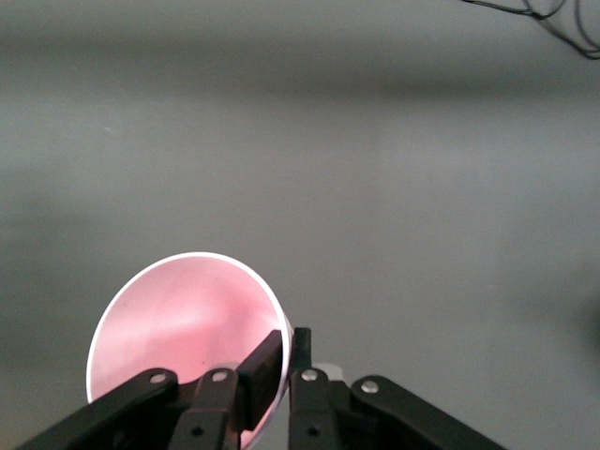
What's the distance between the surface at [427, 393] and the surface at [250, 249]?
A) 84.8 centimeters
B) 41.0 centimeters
B) 41.0 centimeters
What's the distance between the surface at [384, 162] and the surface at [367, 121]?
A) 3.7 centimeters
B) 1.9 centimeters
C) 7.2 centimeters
C) 7.2 centimeters
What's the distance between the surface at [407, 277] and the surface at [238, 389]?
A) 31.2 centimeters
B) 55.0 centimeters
B) 55.0 centimeters
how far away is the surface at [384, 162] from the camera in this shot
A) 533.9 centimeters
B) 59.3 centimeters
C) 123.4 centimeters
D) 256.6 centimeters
B) 59.3 centimeters
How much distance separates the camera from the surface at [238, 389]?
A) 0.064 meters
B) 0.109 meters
B) 0.109 meters
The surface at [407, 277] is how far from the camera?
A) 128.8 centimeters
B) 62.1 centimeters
B) 62.1 centimeters
